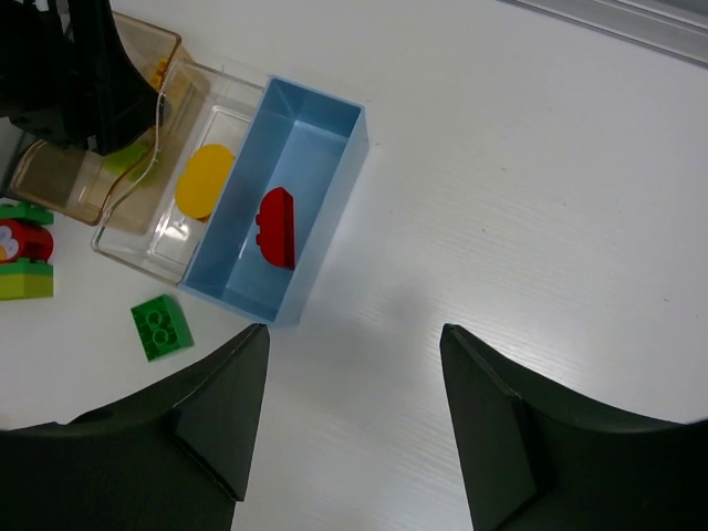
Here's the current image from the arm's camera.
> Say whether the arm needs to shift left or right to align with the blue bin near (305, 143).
Pretty sure it's left.
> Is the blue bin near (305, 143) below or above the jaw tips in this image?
The blue bin near (305, 143) appears above the jaw tips in the image.
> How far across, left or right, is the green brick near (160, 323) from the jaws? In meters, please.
Roughly 0.160 m to the left for the green brick near (160, 323).
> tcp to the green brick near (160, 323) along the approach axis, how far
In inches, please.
The green brick near (160, 323): 4.7 in.
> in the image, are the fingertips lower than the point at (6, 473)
No.
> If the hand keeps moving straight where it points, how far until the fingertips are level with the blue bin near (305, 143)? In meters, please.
About 0.248 m, forward only.
